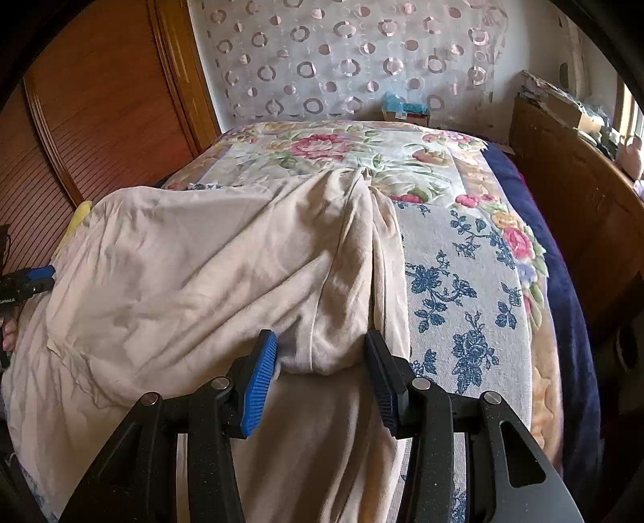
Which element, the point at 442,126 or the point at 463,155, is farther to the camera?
the point at 442,126

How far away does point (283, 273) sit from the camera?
0.18 metres

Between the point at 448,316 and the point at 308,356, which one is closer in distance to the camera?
the point at 308,356

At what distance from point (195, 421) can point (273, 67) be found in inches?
82.43

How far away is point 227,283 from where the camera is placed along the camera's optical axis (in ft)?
0.57

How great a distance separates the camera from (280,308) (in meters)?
0.15

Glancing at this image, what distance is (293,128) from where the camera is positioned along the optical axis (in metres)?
1.15

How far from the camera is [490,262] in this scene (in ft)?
0.67

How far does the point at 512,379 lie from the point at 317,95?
2.00 m

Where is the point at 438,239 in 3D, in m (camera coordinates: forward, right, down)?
(0.230, 0.118, -0.036)

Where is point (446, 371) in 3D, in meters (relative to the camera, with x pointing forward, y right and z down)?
(0.156, 0.092, 0.070)

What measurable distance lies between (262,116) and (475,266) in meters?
2.12

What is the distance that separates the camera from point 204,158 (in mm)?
1009

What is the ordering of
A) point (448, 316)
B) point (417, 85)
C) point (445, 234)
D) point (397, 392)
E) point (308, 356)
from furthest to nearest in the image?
1. point (417, 85)
2. point (445, 234)
3. point (448, 316)
4. point (308, 356)
5. point (397, 392)

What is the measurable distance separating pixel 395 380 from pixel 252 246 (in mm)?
144

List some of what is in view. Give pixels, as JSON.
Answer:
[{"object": "wooden door", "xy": [101, 121]}]

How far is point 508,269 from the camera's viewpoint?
0.20 metres

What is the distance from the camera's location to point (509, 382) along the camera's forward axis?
138 mm
